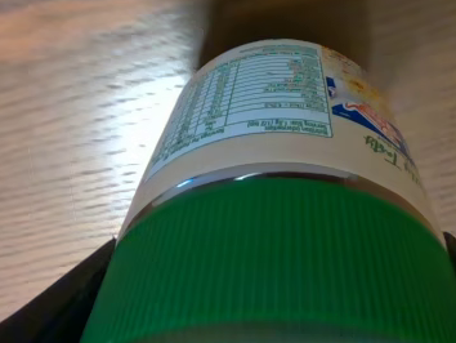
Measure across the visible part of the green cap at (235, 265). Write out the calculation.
Actual size ≈ 5.6 cm
Endpoints: (109, 266), (449, 265)
Size in pixels = √((449 - 109)² + (266 - 265)²) = 340 px
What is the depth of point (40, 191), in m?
0.161
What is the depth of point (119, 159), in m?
0.156
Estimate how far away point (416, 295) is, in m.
0.058
